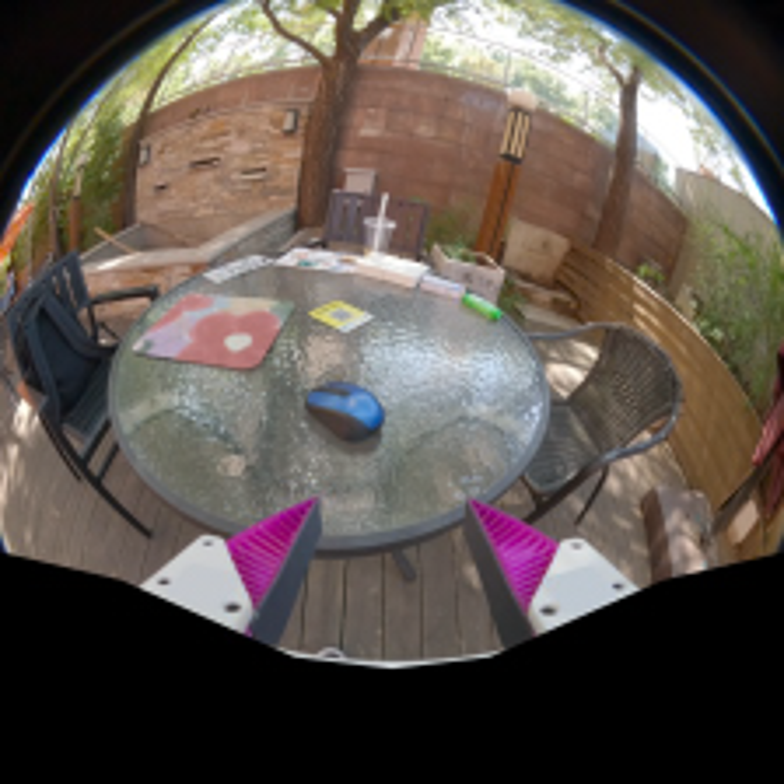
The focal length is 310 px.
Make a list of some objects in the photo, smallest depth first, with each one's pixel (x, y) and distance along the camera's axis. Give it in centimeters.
- blue computer mouse: [348, 411]; 31.9 cm
- floral mouse pad: [225, 330]; 43.5 cm
- yellow card: [344, 316]; 52.3 cm
- green marker: [474, 302]; 63.8 cm
- paper sheet: [246, 264]; 65.5 cm
- clear plastic cup: [376, 232]; 73.4 cm
- black metal chair: [631, 400]; 79.8 cm
- black metal chair: [348, 211]; 123.9 cm
- wooden lamp post: [505, 176]; 178.5 cm
- planter box: [484, 281]; 185.2 cm

